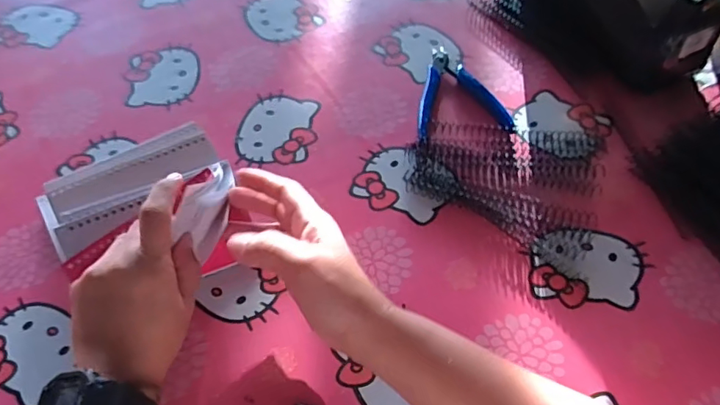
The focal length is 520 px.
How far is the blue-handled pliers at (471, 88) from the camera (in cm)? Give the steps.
Edge pixels: (417, 125), (515, 125)
Real size parallel to the image plane ~ 9.4 cm
Size in the image = 515 - 417 = 98 px
Depth = focal length * real size / size in the image = 520 * 9.4 / 98 = 49.9 cm
